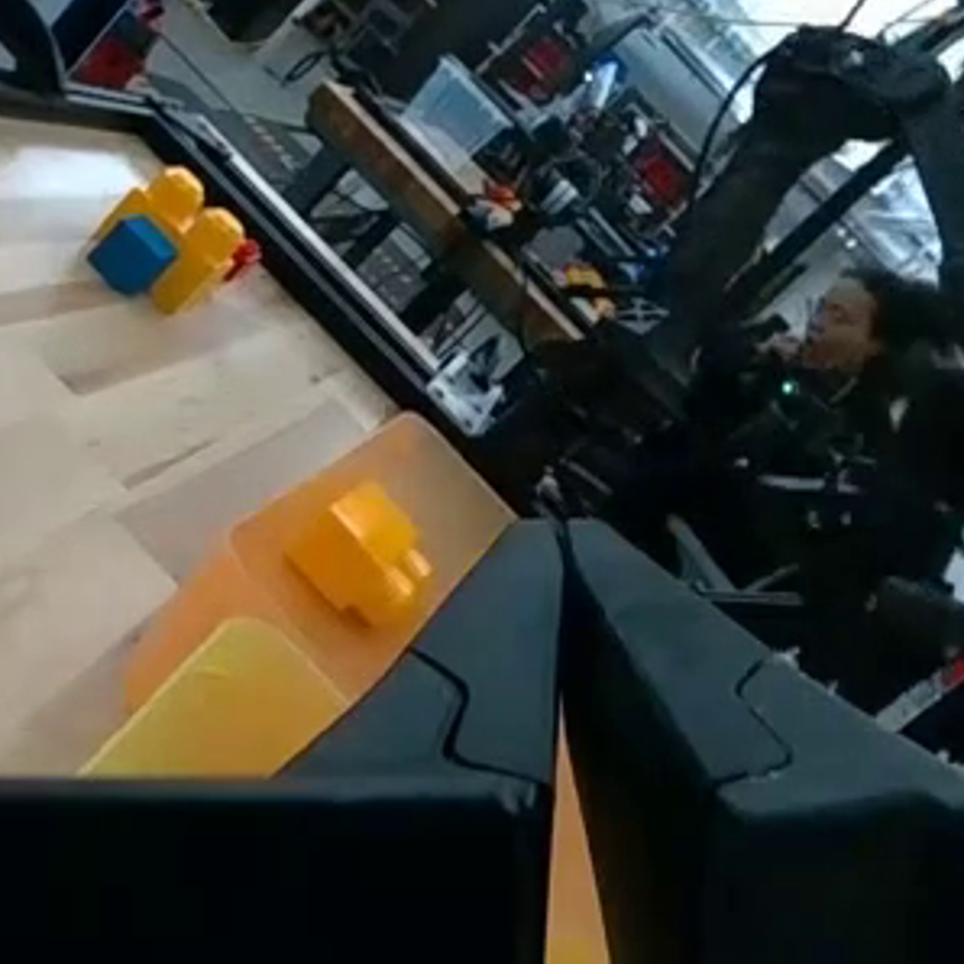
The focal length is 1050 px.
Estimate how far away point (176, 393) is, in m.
0.518
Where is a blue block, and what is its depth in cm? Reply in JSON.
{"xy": [134, 253], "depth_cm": 54.6}
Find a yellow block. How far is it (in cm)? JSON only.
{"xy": [244, 706], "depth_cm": 30.0}
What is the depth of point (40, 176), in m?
0.579
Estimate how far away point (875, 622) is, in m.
0.557
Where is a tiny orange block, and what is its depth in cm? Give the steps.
Pixel: (357, 558)
Endpoints: (325, 515), (409, 605)
Size in the image = sqrt((409 - 325)^2 + (605 - 515)^2) = 123 px
Real size: about 5.7 cm
Distance from the camera = focal length * real size / size in the image = 1050 * 5.7 / 123 = 48.7 cm
